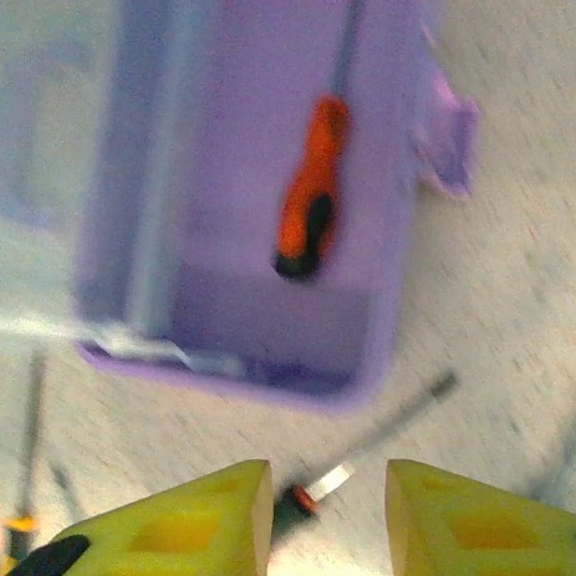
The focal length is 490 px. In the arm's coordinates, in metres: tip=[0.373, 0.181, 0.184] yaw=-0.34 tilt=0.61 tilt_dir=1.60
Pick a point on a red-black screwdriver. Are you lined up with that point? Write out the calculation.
Red-black screwdriver: pixel (382, 436)
Going straight down, the gripper lands at: (408, 399)
Error right in the image ≈ -0.014 m
Error up in the image ≈ -0.020 m
Image right, in the arm's axes = (cos(yaw), sin(yaw)) = (cos(-0.34), sin(-0.34)) = (0.943, -0.333)
Image up, in the arm's axes = (-sin(yaw), cos(yaw)) = (0.333, 0.943)
Move = error right × image right + error up × image up = -0.014 × (0.943, -0.333) + (-0.020) × (0.333, 0.943) = (-0.020, -0.014) m
Target = tip + move = (0.373, 0.181) + (-0.020, -0.014) = (0.353, 0.167) m
Length of the move = √((-0.020)² + (-0.014)²) = 0.024 m
Lined up (within 0.02 m)? 0.024 ≥ 0.02, so no
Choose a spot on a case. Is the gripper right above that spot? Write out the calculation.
Case: pixel (245, 149)
Going straight down, the gripper lands at: (408, 399)
Error right in the image ≈ -0.093 m
Error up in the image ≈ 0.148 m
Image right, in the arm's axes = (cos(yaw), sin(yaw)) = (cos(-0.34), sin(-0.34)) = (0.943, -0.333)
Image up, in the arm's axes = (-sin(yaw), cos(yaw)) = (0.333, 0.943)
Move = error right × image right + error up × image up = -0.093 × (0.943, -0.333) + 0.148 × (0.333, 0.943) = (-0.038, 0.171) m
Target = tip + move = (0.373, 0.181) + (-0.038, 0.171) = (0.335, 0.352) m
Length of the move = √((-0.038)² + 0.171²) = 0.175 m
Lined up (within 0.02 m)? 0.175 ≥ 0.02, so no
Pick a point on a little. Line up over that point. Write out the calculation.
Little: pixel (296, 506)
Going straight down, the gripper lands at: (408, 399)
Error right in the image ≈ -0.057 m
Error up in the image ≈ -0.054 m
Image right, in the arm's axes = (cos(yaw), sin(yaw)) = (cos(-0.34), sin(-0.34)) = (0.943, -0.333)
Image up, in the arm's axes = (-sin(yaw), cos(yaw)) = (0.333, 0.943)
Move = error right × image right + error up × image up = -0.057 × (0.943, -0.333) + (-0.054) × (0.333, 0.943) = (-0.072, -0.032) m
Target = tip + move = (0.373, 0.181) + (-0.072, -0.032) = (0.301, 0.149) m
Length of the move = √((-0.072)² + (-0.032)²) = 0.079 m
Already lined up (within 0.02 m)? 0.079 ≥ 0.02, so no
